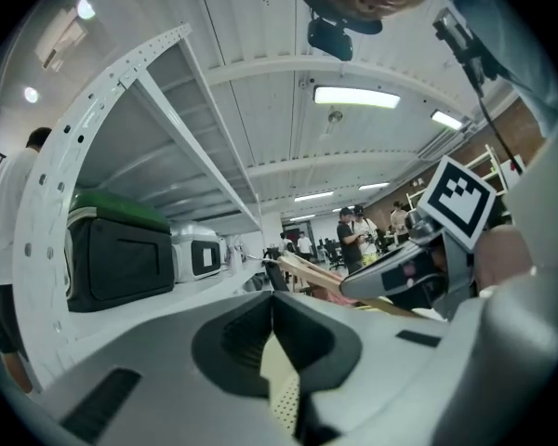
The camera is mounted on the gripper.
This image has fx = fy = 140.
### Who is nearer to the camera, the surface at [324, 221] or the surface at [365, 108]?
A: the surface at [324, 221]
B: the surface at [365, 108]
B

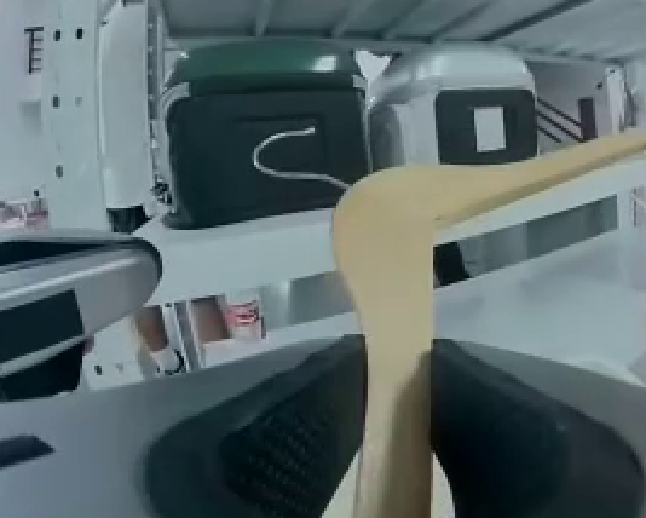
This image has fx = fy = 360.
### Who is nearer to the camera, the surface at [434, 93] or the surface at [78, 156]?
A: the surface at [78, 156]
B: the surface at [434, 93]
A

